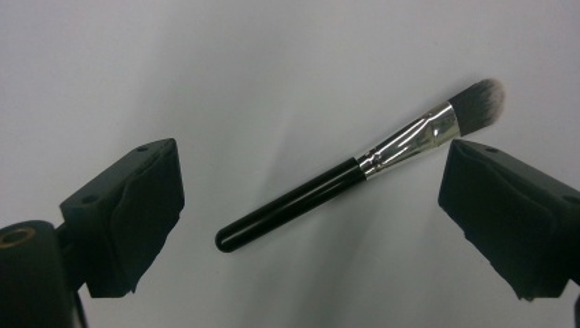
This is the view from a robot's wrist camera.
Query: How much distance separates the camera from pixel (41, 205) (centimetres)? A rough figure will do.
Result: 16 centimetres
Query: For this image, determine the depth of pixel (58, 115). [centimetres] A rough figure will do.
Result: 16 centimetres
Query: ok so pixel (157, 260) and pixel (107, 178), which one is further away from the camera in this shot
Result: pixel (157, 260)
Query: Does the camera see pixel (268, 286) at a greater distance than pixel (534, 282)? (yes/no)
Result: yes
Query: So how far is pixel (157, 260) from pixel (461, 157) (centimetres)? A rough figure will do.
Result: 15 centimetres
